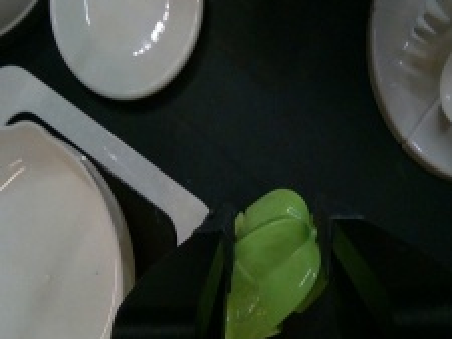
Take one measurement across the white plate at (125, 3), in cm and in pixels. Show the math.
Physical span ≈ 10.1 cm
Edge pixels: (51, 11), (201, 11)
Span in the image = 201 − 51 = 150 px
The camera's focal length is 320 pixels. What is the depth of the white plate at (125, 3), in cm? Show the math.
Distance from the camera = focal length × physical span / span in the image = 320 × 10.1 / 150 = 21.5 cm
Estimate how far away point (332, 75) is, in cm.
20.8
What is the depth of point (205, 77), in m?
0.211
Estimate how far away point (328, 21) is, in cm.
21.2
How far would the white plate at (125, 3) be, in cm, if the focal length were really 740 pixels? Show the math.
Distance from the camera = focal length × physical span / span in the image = 740 × 10.1 / 150 = 49.8 cm
